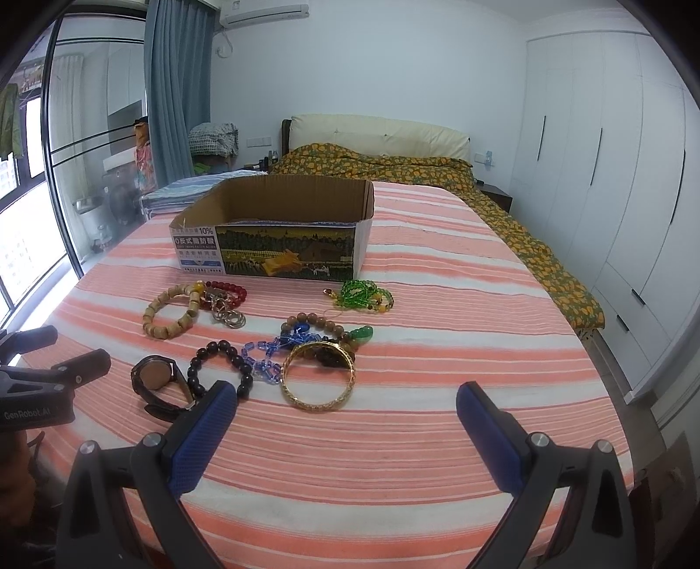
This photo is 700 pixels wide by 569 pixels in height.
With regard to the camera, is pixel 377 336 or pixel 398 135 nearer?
pixel 377 336

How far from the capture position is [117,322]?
27.1cm

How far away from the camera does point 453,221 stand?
0.567 m

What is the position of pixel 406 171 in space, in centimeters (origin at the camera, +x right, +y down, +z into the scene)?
(50.2, -106.2, 196.1)

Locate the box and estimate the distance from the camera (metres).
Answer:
[280,227], 0.308 metres

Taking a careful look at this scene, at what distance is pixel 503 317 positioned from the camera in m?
0.310

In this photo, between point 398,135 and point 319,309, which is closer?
point 319,309

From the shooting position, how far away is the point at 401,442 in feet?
0.625

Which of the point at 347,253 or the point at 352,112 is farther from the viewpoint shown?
the point at 352,112

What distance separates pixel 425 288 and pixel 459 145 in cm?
240.3

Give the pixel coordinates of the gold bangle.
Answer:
(319, 376)

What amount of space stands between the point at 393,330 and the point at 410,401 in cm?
8.9

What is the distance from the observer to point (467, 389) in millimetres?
100

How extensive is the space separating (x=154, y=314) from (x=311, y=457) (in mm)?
270

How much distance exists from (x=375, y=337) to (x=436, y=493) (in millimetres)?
169

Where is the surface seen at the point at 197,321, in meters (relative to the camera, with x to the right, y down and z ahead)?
(-0.177, 0.023, 0.287)

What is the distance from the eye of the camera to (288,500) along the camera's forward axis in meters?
0.149

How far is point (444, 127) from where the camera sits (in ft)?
6.569

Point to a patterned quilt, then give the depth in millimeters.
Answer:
(393, 162), 2047 millimeters

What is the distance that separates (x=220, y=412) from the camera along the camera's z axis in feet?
0.302
